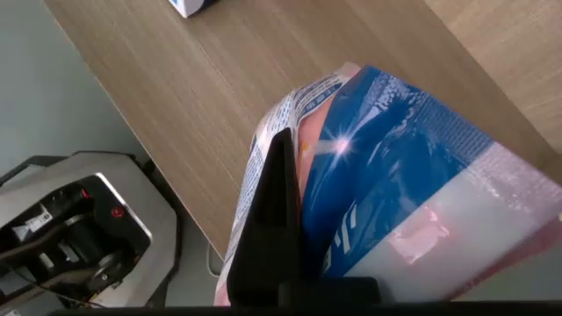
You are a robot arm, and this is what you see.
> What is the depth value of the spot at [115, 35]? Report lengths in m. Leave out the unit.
0.373
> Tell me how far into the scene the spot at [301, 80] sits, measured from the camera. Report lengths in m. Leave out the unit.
0.398
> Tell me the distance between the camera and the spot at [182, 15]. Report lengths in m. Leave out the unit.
0.392
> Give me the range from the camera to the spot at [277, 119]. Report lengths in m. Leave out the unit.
0.137
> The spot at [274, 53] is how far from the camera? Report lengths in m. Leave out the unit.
0.401
